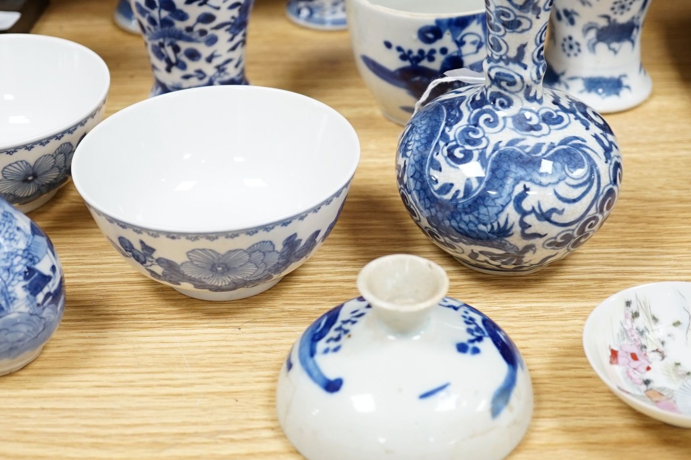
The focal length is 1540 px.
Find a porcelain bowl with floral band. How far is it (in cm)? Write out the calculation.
Position in the image: (218, 185)
Edges: (81, 195), (352, 173)
Size in the image = sqrt((352 - 81)^2 + (195 - 173)^2) = 272 px
Actual size: about 13.0 cm
Depth = focal length * actual size / size in the image = 1540 * 13.0 / 272 = 73.6 cm
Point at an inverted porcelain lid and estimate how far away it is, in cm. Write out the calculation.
Position in the image: (405, 383)
Edges: (279, 377), (532, 389)
Size in the image = sqrt((532 - 279)^2 + (389 - 377)^2) = 253 px
Actual size: about 10.0 cm
Depth = focal length * actual size / size in the image = 1540 * 10.0 / 253 = 60.9 cm
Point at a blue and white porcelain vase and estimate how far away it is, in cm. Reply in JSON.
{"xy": [510, 135], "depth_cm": 66.9}
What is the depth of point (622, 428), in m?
0.629
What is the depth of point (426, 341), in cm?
61.1
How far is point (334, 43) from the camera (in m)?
0.928
